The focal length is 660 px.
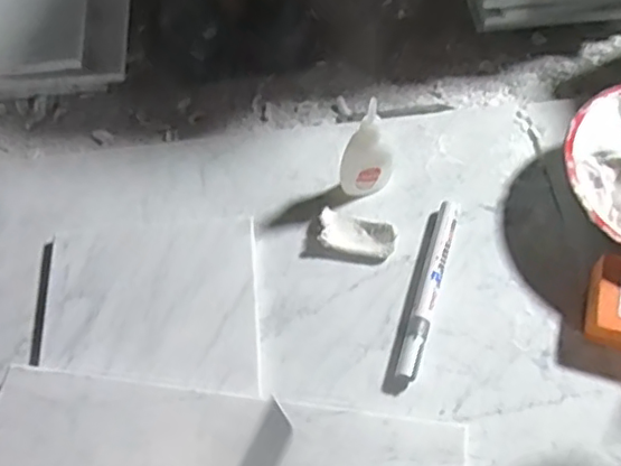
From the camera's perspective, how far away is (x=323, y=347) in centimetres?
46.1

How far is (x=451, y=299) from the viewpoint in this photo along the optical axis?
1.561 ft

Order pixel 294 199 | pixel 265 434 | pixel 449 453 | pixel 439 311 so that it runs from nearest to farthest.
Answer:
pixel 265 434
pixel 449 453
pixel 439 311
pixel 294 199

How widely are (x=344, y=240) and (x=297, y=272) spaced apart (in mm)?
43

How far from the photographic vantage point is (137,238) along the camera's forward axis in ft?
1.654

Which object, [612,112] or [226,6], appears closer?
[612,112]

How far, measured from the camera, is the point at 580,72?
0.602m

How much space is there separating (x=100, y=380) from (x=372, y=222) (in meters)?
0.226

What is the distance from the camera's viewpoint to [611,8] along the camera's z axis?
60.7 centimetres

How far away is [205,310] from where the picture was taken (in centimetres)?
47.3

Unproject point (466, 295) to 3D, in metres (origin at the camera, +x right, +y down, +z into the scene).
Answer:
(0.114, 0.045, 0.479)

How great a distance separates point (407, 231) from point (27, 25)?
40.1 cm

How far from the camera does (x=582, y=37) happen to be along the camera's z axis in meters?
0.633

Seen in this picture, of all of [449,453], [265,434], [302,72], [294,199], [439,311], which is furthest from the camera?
[302,72]

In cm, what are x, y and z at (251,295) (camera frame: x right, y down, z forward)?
(-4.3, 4.5, 48.0)

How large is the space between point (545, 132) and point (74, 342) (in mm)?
408

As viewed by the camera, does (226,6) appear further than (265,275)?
Yes

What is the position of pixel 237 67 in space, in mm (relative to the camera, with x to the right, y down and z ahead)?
(-67, -153, 611)

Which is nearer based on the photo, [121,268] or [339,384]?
[339,384]

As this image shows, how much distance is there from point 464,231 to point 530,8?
0.235 metres

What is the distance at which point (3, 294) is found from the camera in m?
0.492

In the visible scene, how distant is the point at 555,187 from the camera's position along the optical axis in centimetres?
52.6

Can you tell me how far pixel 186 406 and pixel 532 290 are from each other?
0.854ft
